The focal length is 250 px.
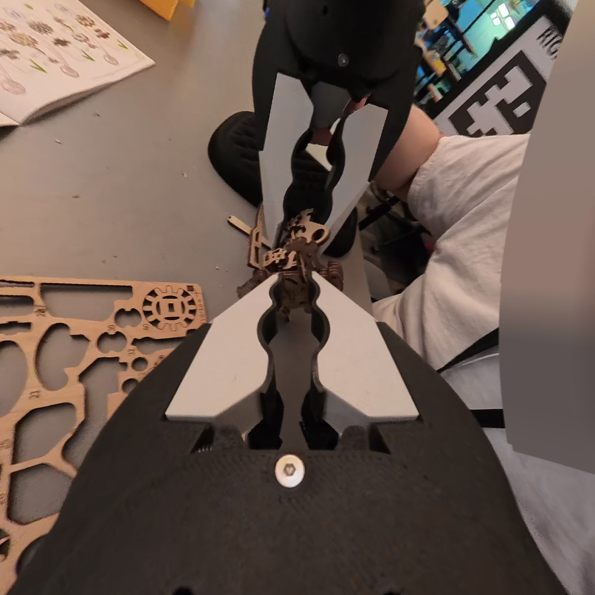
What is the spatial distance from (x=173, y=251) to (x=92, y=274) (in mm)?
49

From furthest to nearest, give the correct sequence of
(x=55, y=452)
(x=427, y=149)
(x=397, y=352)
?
(x=427, y=149) > (x=55, y=452) > (x=397, y=352)

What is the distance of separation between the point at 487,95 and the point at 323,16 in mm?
659

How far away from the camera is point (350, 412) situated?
65 mm

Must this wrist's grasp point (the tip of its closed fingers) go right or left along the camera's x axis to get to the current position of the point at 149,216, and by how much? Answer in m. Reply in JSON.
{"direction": "left", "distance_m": 0.103}

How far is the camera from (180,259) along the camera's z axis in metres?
0.175

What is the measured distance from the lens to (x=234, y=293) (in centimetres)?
19.0

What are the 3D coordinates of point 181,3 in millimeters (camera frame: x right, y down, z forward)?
(-145, -366, 311)

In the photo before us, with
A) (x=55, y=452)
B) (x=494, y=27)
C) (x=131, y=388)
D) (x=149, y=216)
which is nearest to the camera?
(x=55, y=452)

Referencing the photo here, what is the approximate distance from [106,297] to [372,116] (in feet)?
0.621

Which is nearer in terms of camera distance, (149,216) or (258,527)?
(258,527)

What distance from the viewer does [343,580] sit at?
0.124 feet

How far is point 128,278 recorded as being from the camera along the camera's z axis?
151 mm

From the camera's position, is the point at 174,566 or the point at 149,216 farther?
the point at 149,216

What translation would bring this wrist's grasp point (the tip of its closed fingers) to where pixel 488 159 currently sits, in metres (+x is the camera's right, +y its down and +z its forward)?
(0.227, -0.149, 0.143)

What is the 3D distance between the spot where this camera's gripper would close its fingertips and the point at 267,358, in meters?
0.080

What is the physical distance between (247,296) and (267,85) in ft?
0.410

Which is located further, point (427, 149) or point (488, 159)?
point (427, 149)

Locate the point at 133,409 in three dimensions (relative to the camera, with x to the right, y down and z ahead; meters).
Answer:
(-0.043, 0.030, 0.066)

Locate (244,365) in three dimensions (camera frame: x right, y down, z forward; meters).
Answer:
(-0.016, 0.021, 0.078)

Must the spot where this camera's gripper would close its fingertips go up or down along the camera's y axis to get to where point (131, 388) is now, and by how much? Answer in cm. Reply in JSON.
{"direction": "down", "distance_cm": 6.2}

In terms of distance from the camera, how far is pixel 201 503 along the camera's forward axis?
4.6 centimetres

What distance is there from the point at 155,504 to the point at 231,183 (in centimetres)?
23.6

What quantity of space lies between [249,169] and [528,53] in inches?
26.76

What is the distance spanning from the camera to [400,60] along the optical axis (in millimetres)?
140

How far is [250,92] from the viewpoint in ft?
1.066

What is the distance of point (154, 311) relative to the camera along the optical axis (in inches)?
5.85
